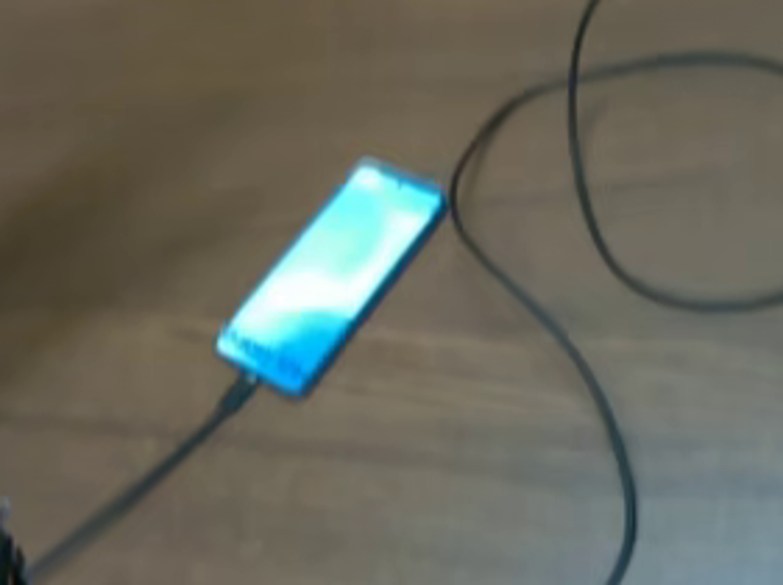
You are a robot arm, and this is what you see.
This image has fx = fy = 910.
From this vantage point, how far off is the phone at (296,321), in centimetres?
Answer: 54.3 cm
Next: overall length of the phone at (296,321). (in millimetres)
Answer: 160 mm
